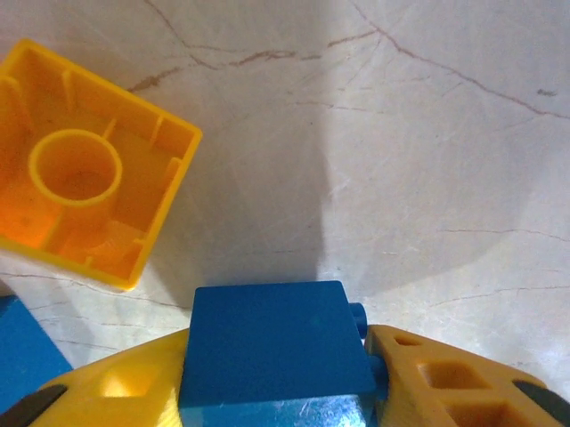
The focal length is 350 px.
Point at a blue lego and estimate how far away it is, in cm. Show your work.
Location: (278, 358)
Edge pixels: (186, 356), (365, 352)
Size in pixels = sqrt((365 - 186)^2 + (356 - 352)^2) = 179 px
Actual size: about 3.9 cm
Distance from the camera = focal length * actual size / size in pixels = 350 * 3.9 / 179 = 7.6 cm
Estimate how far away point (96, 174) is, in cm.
6.8
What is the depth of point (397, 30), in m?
0.068
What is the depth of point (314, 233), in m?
0.091
